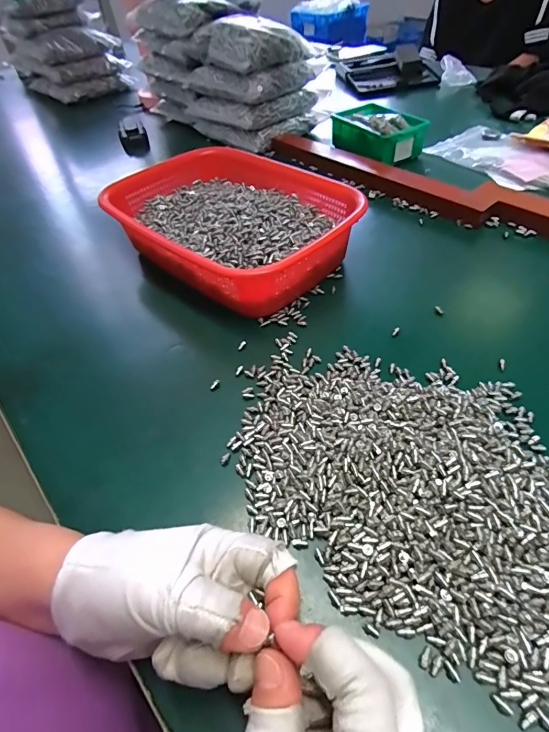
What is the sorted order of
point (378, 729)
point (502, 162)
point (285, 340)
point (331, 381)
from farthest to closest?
1. point (502, 162)
2. point (285, 340)
3. point (331, 381)
4. point (378, 729)

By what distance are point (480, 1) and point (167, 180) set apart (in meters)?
1.77

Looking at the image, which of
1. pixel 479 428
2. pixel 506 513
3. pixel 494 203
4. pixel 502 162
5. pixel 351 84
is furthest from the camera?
pixel 351 84

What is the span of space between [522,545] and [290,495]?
146mm

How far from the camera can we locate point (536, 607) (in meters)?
0.21

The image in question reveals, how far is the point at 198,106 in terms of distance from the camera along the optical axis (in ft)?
2.41

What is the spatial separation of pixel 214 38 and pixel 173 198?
33.7 cm

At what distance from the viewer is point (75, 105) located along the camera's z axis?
3.163ft

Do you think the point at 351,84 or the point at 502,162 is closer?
the point at 502,162

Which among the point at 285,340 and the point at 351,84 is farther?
the point at 351,84

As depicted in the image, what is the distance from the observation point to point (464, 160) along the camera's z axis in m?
0.61

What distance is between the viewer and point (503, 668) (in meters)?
0.20

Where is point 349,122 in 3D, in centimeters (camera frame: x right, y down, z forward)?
(12.6, -40.9, 63.3)

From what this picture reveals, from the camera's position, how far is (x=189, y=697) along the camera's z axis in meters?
0.21

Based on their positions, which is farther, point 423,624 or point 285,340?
point 285,340

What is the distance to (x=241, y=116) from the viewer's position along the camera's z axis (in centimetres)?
65.2

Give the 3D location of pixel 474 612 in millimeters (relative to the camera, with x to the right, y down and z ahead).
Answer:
(113, 138, 214)

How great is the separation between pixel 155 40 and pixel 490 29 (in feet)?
4.90

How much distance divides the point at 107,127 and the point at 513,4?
1588 millimetres

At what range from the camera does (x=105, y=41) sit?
3.224ft

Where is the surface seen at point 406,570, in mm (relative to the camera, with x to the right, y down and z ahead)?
(80, 124, 232)

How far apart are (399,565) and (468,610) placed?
41 mm

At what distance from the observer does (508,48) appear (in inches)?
57.26
